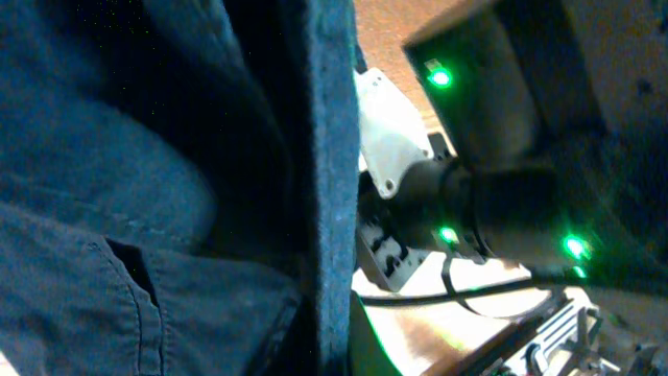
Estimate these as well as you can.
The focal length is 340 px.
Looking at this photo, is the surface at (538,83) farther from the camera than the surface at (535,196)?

nope

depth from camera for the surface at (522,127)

11.9cm

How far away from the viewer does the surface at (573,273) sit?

12.4cm

